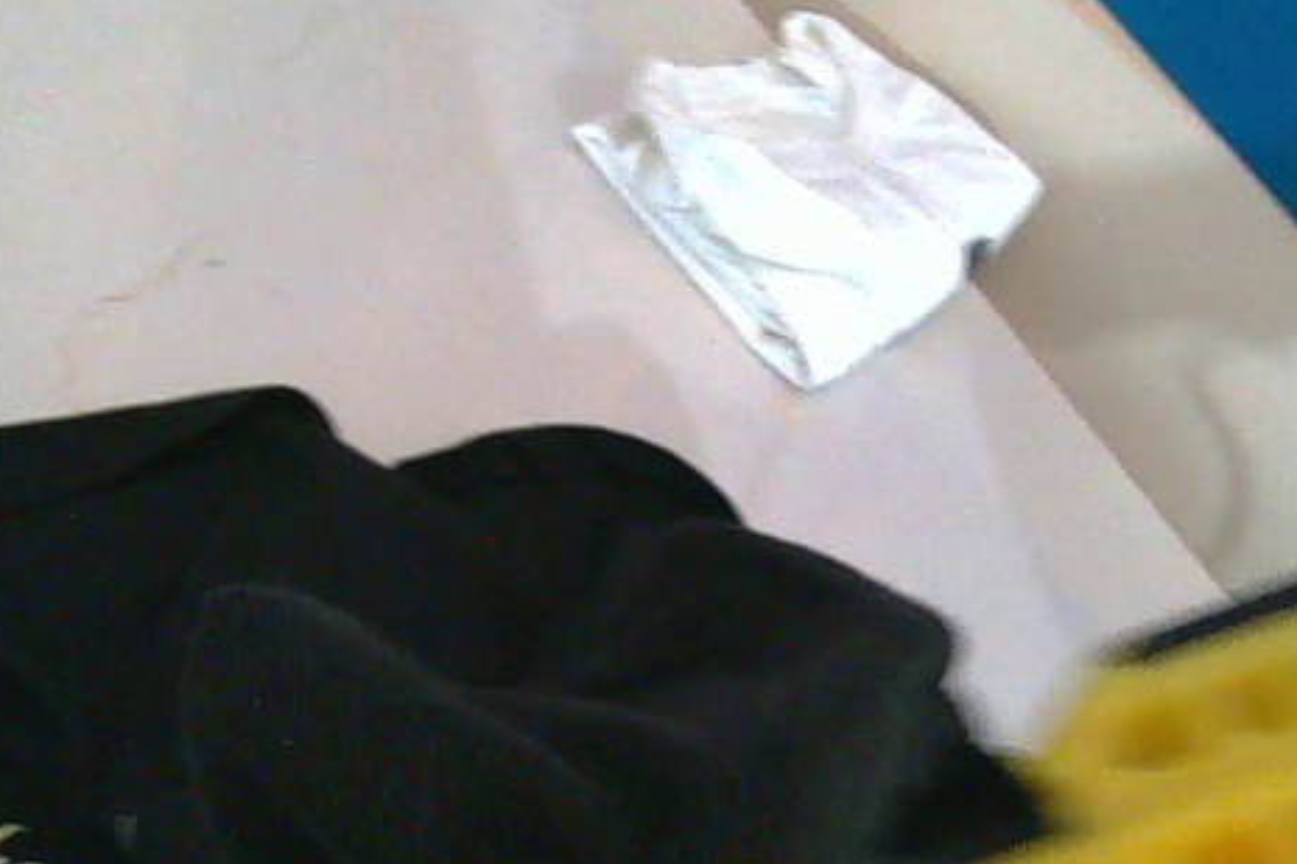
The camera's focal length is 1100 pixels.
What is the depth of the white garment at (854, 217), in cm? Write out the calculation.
True size: about 15.7 cm
Endpoints: (725, 68), (934, 309)
Size in the image = sqrt((934 - 725)^2 + (309 - 68)^2) = 319 px
Distance from the camera = focal length * true size / size in the image = 1100 * 15.7 / 319 = 54.1 cm
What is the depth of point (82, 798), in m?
0.280
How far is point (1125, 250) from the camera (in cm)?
61.7
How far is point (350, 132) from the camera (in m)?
0.467
